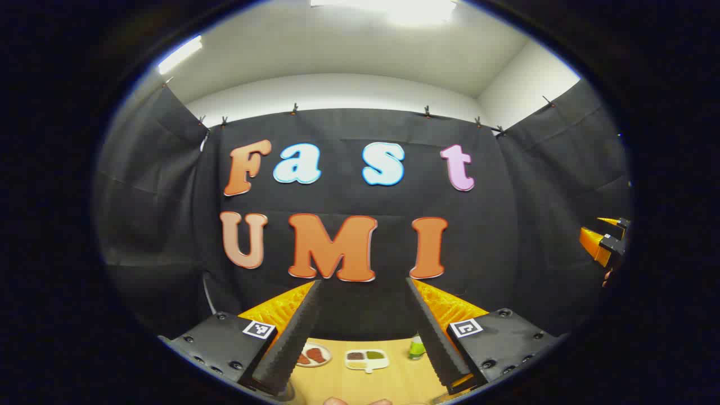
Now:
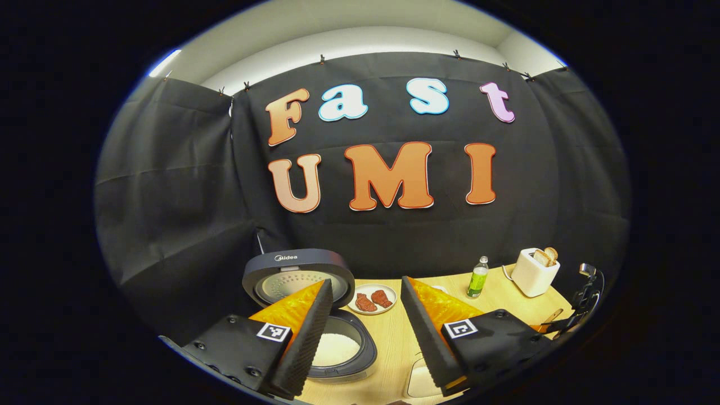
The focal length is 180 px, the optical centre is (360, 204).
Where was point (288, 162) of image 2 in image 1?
[238, 216]
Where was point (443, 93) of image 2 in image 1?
[399, 161]
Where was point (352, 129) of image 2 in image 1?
[302, 193]
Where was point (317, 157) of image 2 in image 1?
[263, 219]
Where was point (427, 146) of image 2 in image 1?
[372, 221]
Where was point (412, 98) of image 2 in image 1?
[365, 166]
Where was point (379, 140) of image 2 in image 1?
[325, 210]
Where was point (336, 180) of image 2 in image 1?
[279, 244]
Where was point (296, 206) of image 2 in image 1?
[240, 260]
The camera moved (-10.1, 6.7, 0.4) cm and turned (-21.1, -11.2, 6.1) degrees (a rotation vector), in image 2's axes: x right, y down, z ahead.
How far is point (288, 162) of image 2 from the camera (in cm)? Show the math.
Match in image 1: (238, 216)
Lens distortion: too large to triangulate
Estimated depth ≈ 86.8 cm
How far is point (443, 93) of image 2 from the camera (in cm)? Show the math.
Match in image 1: (399, 161)
Lens distortion: too large to triangulate
Estimated depth ≈ 65.4 cm
